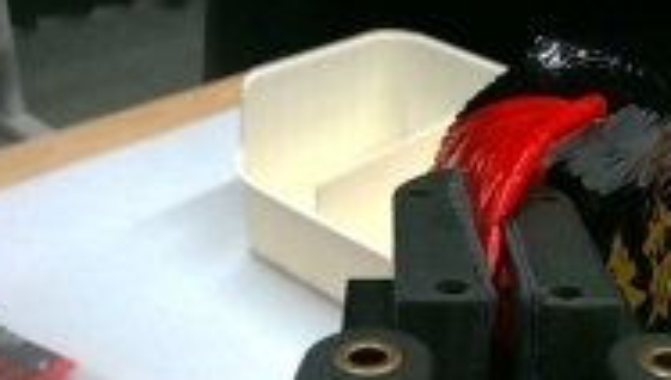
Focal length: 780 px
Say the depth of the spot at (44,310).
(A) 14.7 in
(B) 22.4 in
(A)
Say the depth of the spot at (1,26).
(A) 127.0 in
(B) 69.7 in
(B)
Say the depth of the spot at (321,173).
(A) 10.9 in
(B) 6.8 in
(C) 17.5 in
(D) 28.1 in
(C)
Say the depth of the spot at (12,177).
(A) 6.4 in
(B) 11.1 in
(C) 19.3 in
(C)
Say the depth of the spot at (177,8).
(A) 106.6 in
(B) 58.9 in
(A)
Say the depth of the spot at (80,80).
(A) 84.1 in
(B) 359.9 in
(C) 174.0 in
(A)
